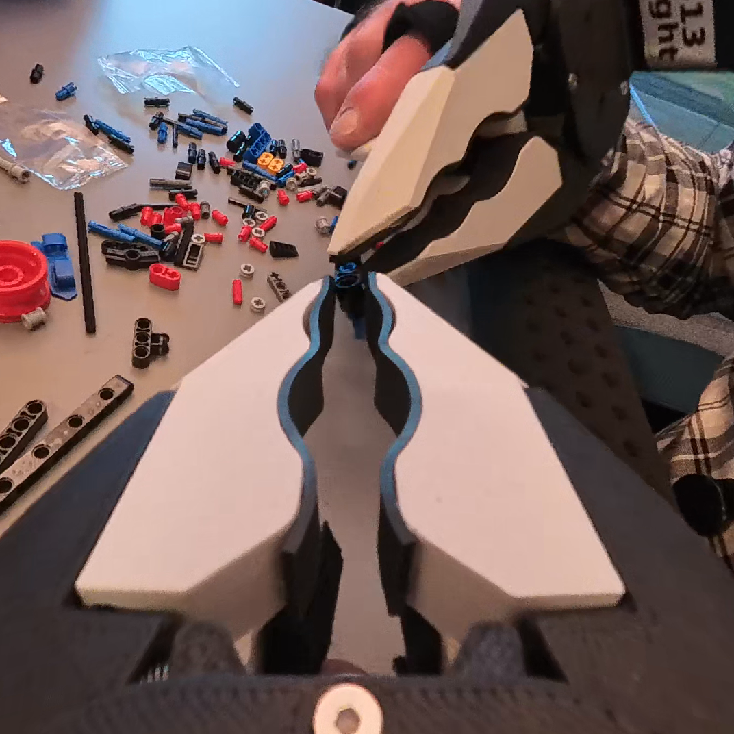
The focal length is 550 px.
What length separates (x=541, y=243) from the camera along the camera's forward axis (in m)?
0.380

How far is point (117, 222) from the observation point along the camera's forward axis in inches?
11.32

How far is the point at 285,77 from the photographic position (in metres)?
0.442

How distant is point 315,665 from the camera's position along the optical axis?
19.4cm

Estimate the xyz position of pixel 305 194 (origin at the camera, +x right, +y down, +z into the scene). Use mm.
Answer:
(-41, -113, 348)

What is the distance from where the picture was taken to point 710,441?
32.1 cm

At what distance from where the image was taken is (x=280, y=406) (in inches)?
3.57

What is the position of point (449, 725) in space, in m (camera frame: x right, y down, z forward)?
(0.007, 0.031, 0.051)

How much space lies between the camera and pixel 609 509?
0.076 meters

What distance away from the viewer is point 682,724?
0.181 ft

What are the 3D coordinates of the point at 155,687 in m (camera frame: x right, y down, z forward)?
(-0.020, 0.030, 0.053)

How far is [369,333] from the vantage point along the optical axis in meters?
0.127
